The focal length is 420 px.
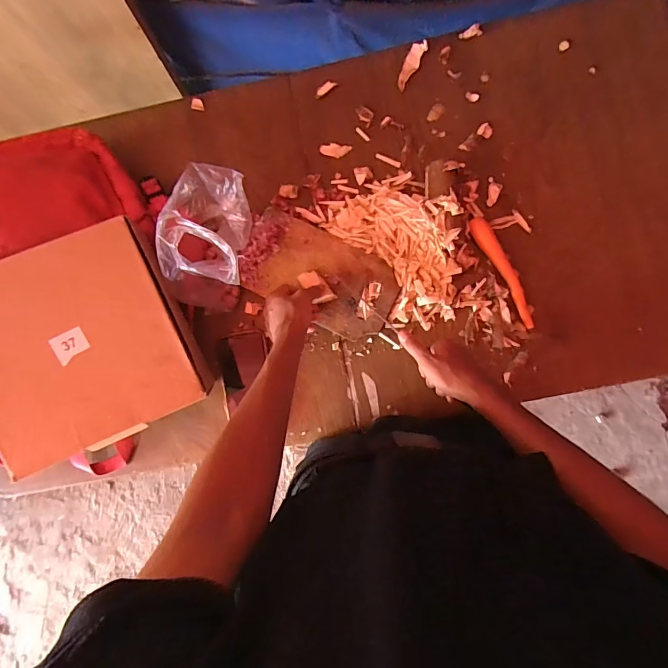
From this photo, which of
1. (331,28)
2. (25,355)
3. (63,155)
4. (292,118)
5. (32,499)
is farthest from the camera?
(32,499)

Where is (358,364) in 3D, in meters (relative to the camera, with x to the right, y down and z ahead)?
(0.039, 0.048, 0.665)

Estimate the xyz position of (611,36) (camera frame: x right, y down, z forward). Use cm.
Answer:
(43.9, -47.2, 66.9)

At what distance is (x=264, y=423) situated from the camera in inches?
15.85

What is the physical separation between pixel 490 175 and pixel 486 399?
0.389 m

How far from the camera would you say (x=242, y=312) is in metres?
0.683

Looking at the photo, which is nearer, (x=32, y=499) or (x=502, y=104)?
(x=502, y=104)

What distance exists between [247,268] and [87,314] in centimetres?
23.3

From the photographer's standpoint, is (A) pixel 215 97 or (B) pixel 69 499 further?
(B) pixel 69 499

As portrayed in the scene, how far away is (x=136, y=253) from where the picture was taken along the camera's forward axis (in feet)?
1.788

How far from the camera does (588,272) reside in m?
0.649

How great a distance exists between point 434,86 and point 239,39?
620 mm

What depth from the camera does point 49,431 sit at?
528 mm

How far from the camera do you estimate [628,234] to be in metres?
0.648

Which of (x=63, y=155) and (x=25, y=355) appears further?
(x=63, y=155)

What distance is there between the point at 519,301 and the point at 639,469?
1.081m

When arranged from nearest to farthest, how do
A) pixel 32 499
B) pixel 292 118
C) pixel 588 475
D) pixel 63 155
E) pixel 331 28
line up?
pixel 588 475 → pixel 63 155 → pixel 292 118 → pixel 331 28 → pixel 32 499

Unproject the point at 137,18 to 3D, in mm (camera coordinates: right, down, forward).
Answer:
(-400, -641, 858)

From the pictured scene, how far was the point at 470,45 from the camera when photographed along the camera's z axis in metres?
0.686

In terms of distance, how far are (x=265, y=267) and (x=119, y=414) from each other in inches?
11.73

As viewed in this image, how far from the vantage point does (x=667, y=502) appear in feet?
4.290

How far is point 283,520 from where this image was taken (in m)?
0.341

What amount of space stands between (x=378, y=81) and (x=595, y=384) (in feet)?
1.939
